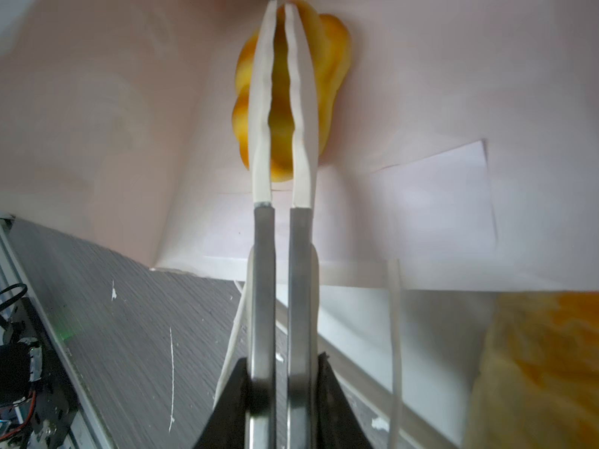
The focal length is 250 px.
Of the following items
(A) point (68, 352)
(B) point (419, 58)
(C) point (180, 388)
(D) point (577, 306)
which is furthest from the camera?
(A) point (68, 352)

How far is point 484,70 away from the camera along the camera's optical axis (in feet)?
0.33

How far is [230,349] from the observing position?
0.20 meters

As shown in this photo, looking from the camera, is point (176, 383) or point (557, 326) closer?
point (557, 326)

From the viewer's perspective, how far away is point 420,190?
10.6 centimetres

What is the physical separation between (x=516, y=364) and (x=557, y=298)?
0.03 metres

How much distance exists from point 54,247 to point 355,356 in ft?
1.38

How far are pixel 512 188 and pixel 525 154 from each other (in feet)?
0.04

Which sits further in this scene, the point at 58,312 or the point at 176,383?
the point at 58,312

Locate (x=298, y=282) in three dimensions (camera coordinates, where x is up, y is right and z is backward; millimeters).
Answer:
(-18, -1, -85)

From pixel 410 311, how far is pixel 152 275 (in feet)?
0.76

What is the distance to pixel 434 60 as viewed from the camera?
11.2 centimetres

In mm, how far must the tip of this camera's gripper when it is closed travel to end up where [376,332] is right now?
81

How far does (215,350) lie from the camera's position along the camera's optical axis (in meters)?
0.20

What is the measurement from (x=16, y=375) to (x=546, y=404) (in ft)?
1.49

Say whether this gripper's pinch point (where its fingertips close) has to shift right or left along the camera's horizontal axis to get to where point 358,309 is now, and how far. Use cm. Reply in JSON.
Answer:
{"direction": "right", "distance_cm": 4.4}

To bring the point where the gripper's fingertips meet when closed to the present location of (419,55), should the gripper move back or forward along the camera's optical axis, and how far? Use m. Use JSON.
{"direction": "forward", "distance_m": 0.022}

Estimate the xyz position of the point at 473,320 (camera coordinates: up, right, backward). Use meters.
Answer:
(-0.046, 0.089, -0.136)

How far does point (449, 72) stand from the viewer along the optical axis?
108mm

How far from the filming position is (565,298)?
0.308 feet

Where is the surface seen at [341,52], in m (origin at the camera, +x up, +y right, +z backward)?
(0.071, 0.018, -0.114)

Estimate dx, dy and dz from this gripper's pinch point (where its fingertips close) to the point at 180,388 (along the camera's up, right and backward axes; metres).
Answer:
(-0.081, -0.095, -0.115)

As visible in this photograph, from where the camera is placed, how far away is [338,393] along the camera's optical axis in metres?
0.07

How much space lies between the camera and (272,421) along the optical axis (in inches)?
2.95

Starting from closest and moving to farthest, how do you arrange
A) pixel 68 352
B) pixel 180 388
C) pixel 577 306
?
1. pixel 577 306
2. pixel 180 388
3. pixel 68 352

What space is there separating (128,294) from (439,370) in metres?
0.28

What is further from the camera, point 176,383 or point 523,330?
point 176,383
